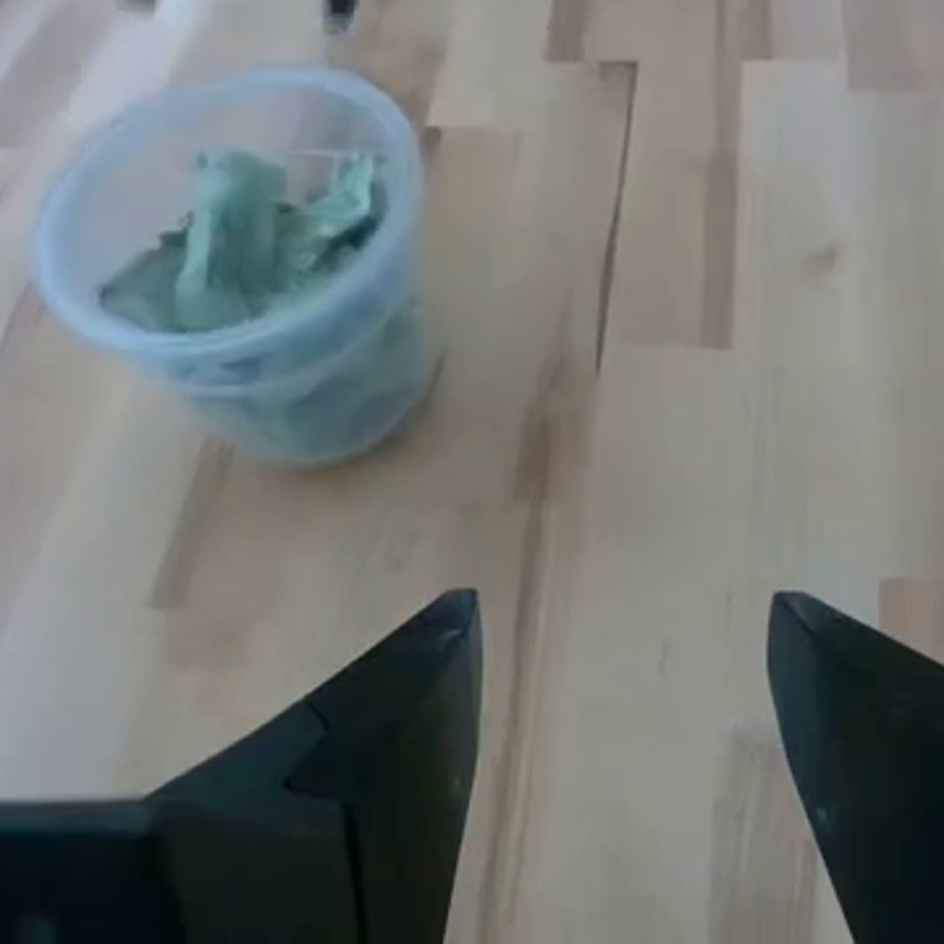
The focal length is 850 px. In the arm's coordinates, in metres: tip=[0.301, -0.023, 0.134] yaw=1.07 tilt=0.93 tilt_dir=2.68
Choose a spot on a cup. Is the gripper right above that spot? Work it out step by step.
Cup: pixel (245, 258)
Spot straight below the gripper: (619, 832)
Gap right in the image ≈ -0.096 m
Gap up in the image ≈ 0.134 m
Image right, in the arm's axes = (cos(yaw), sin(yaw)) = (cos(1.07), sin(1.07)) = (0.480, 0.877)
Image up, in the arm's axes = (-sin(yaw), cos(yaw)) = (-0.877, 0.480)
Move = gap right × image right + gap up × image up = -0.096 × (0.480, 0.877) + 0.134 × (-0.877, 0.480) = (-0.164, -0.020) m
New position = tip + move = (0.301, -0.023) + (-0.164, -0.020) = (0.137, -0.043) m
Distance to move = √((-0.164)² + (-0.020)²) = 0.165 m
Lined up (within 0.02 m)? 0.165 ≥ 0.02, so no
